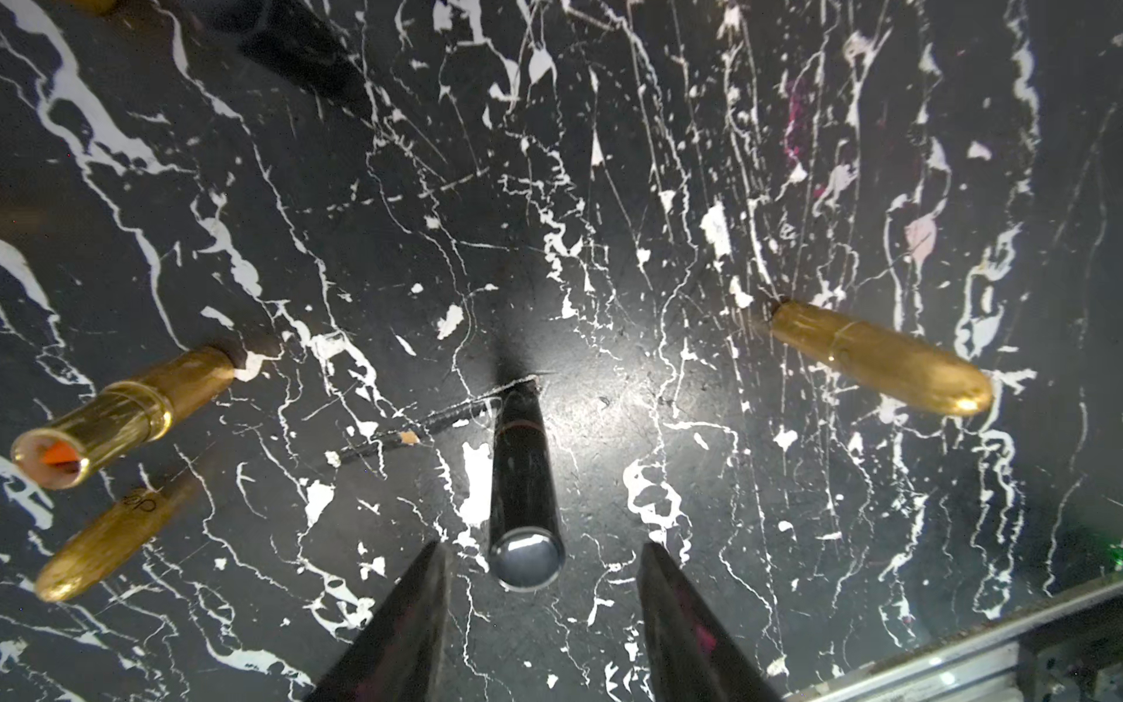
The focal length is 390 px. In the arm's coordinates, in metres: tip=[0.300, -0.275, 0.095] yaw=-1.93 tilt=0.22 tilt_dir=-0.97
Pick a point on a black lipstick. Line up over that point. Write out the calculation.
Black lipstick: pixel (524, 481)
Where the gripper would land: (548, 555)
Offset right in the image: about -0.004 m
Offset up in the image: about 0.008 m
Image right, in the arm's axes = (cos(yaw), sin(yaw)) = (cos(-1.93), sin(-1.93)) = (-0.352, -0.936)
Image up, in the arm's axes = (-sin(yaw), cos(yaw)) = (0.936, -0.352)
Move = offset right * image right + offset up * image up = -0.004 * (-0.352, -0.936) + 0.008 * (0.936, -0.352) = (0.009, 0.001) m
New position = tip + move = (0.300, -0.275) + (0.009, 0.001) = (0.309, -0.274) m
Length of the move = sqrt(0.009^2 + 0.001^2) = 0.009 m
Lined up to begin with (within 0.02 m)? 0.009 < 0.02, so yes
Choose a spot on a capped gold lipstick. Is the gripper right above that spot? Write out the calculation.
Capped gold lipstick: pixel (881, 359)
Where the gripper would land: (548, 555)
Offset right in the image: about 0.109 m
Offset up in the image: about 0.036 m
Image right, in the arm's axes = (cos(yaw), sin(yaw)) = (cos(-1.93), sin(-1.93)) = (-0.352, -0.936)
Image up, in the arm's axes = (-sin(yaw), cos(yaw)) = (0.936, -0.352)
Move = offset right * image right + offset up * image up = 0.109 * (-0.352, -0.936) + 0.036 * (0.936, -0.352) = (-0.005, -0.115) m
New position = tip + move = (0.300, -0.275) + (-0.005, -0.115) = (0.295, -0.390) m
Length of the move = sqrt((-0.005)^2 + (-0.115)^2) = 0.115 m
Lined up (within 0.02 m)? 0.115 >= 0.02, so no
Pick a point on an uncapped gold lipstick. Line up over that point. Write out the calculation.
Uncapped gold lipstick: pixel (110, 420)
Where the gripper would land: (548, 555)
Offset right in the image: about -0.119 m
Offset up in the image: about 0.025 m
Image right, in the arm's axes = (cos(yaw), sin(yaw)) = (cos(-1.93), sin(-1.93)) = (-0.352, -0.936)
Image up, in the arm's axes = (-sin(yaw), cos(yaw)) = (0.936, -0.352)
Move = offset right * image right + offset up * image up = -0.119 * (-0.352, -0.936) + 0.025 * (0.936, -0.352) = (0.065, 0.103) m
New position = tip + move = (0.300, -0.275) + (0.065, 0.103) = (0.365, -0.172) m
Length of the move = sqrt(0.065^2 + 0.103^2) = 0.122 m
Lined up to begin with (within 0.02 m)? 0.122 >= 0.02, so no
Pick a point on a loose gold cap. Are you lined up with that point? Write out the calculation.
Loose gold cap: pixel (110, 541)
Where the gripper would land: (548, 555)
Offset right in the image: about -0.157 m
Offset up in the image: about -0.033 m (as if seen from straight overhead; perspective puts the point's pixel above the landing spot)
Image right, in the arm's axes = (cos(yaw), sin(yaw)) = (cos(-1.93), sin(-1.93)) = (-0.352, -0.936)
Image up, in the arm's axes = (-sin(yaw), cos(yaw)) = (0.936, -0.352)
Move = offset right * image right + offset up * image up = -0.157 * (-0.352, -0.936) + (-0.033) * (0.936, -0.352) = (0.024, 0.159) m
New position = tip + move = (0.300, -0.275) + (0.024, 0.159) = (0.324, -0.116) m
Length of the move = sqrt(0.024^2 + 0.159^2) = 0.161 m
Lined up (within 0.02 m)? 0.161 >= 0.02, so no
